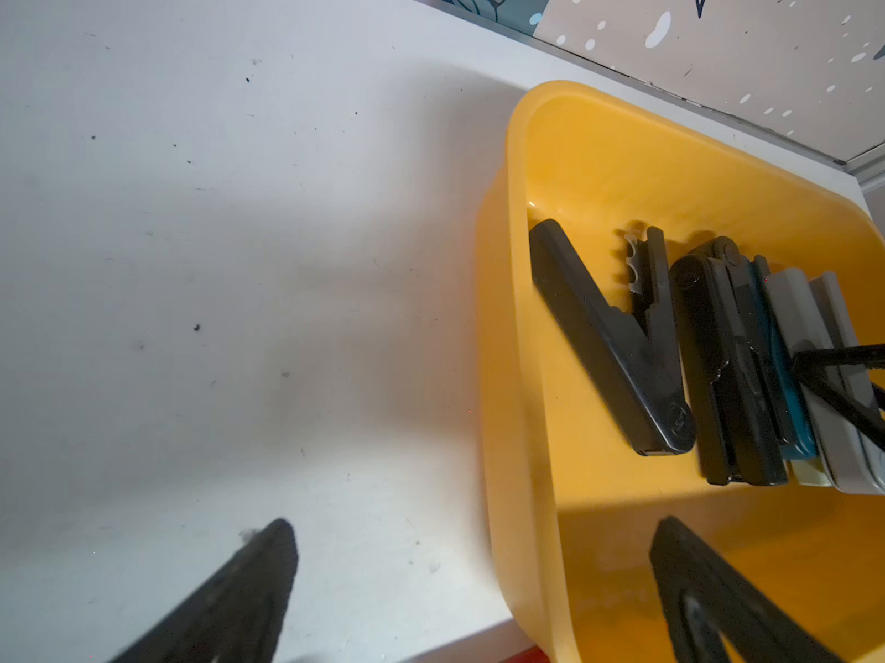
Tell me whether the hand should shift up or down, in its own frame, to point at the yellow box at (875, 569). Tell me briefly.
The gripper should go down.

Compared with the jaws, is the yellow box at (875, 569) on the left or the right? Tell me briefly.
I'd say right.

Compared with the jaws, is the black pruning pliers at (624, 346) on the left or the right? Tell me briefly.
I'd say right.

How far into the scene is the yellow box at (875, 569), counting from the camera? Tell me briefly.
Roughly 0.227 meters.

